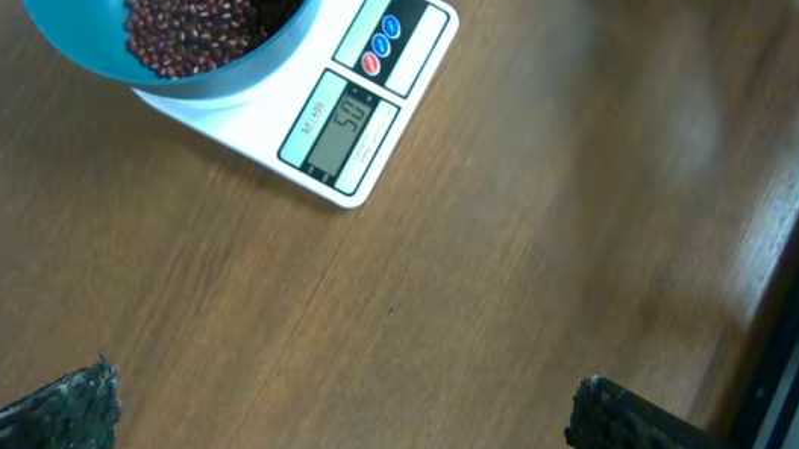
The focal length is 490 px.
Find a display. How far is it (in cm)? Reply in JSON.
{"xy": [349, 117], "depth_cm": 31.7}
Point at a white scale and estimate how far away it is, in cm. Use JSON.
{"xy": [316, 123], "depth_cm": 31.5}
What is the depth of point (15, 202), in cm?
33.9
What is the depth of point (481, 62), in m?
0.338
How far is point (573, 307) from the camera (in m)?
0.309
